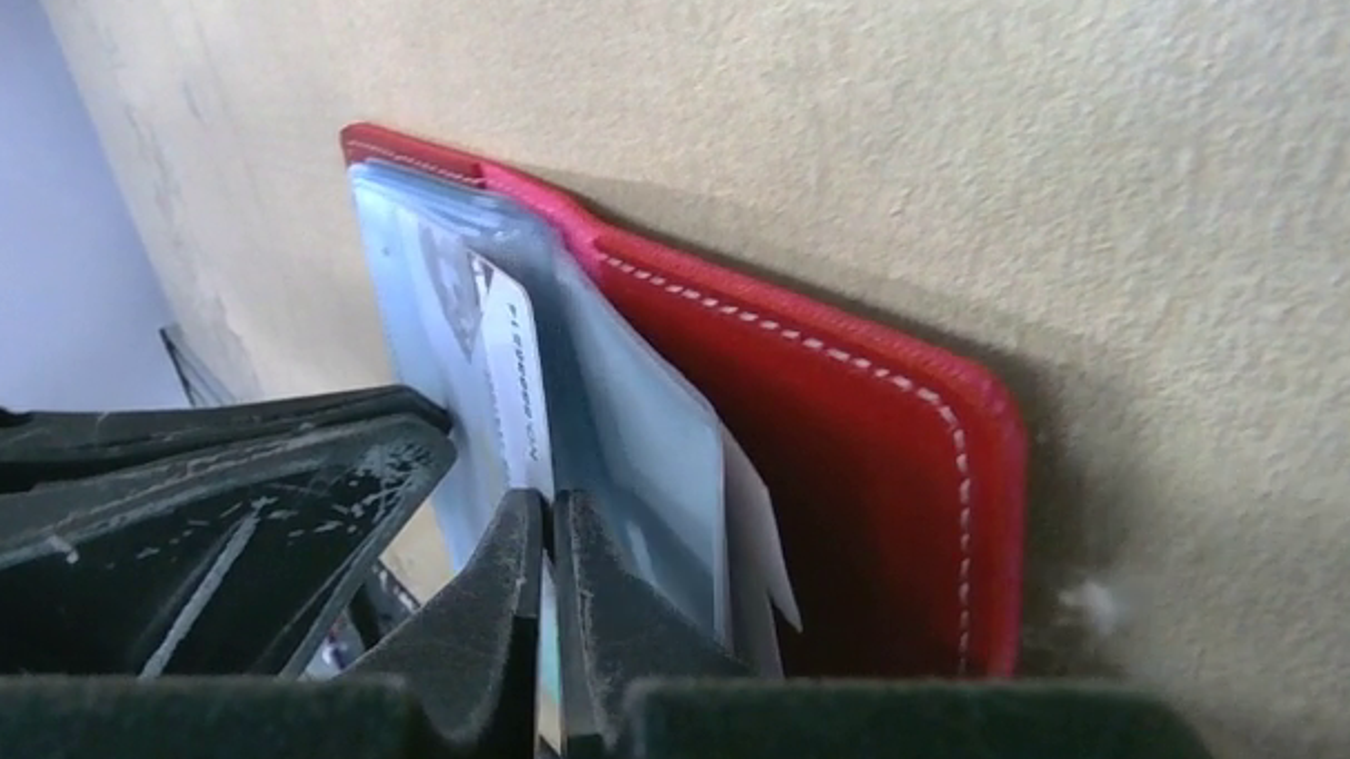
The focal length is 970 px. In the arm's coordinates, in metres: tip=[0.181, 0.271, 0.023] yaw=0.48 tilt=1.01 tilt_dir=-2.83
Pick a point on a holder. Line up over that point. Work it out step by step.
Holder: at (846, 417)
Going straight down, the gripper lands at: (633, 466)
Gap right in the image ~ 0.040 m
Gap up in the image ~ 0.046 m
Image right, in the arm's axes = (cos(yaw), sin(yaw)) = (cos(0.48), sin(0.48)) = (0.887, 0.462)
Image up, in the arm's axes = (-sin(yaw), cos(yaw)) = (-0.462, 0.887)
Move = gap right * image right + gap up * image up = 0.040 * (0.887, 0.462) + 0.046 * (-0.462, 0.887) = (0.014, 0.059) m
New position = tip + move = (0.181, 0.271) + (0.014, 0.059) = (0.195, 0.330) m
Length of the move = sqrt(0.014**2 + 0.059**2) = 0.061 m
Lined up to begin with (within 0.02 m)? 0.061 >= 0.02, so no
